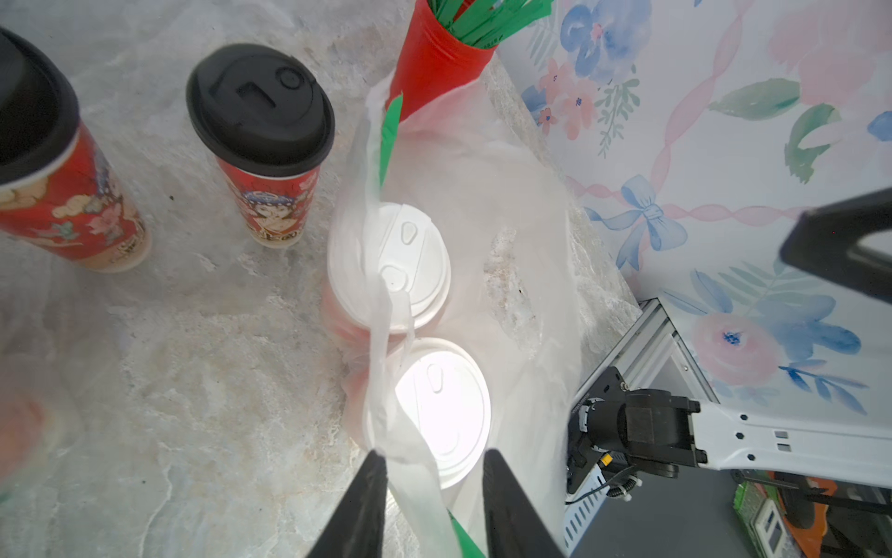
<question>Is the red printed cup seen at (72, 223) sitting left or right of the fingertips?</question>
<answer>That's left.</answer>
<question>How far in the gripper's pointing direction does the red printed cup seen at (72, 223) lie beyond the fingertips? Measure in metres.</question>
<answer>It's 0.138 m.</answer>
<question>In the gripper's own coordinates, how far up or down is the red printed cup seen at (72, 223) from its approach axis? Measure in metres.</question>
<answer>Move 0.029 m up.</answer>
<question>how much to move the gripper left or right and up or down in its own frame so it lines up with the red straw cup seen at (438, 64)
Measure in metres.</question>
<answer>You'd move 0.001 m left and 0.139 m up.</answer>
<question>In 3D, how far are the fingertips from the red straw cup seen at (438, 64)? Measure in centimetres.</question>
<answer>Distance is 40.4 cm.</answer>
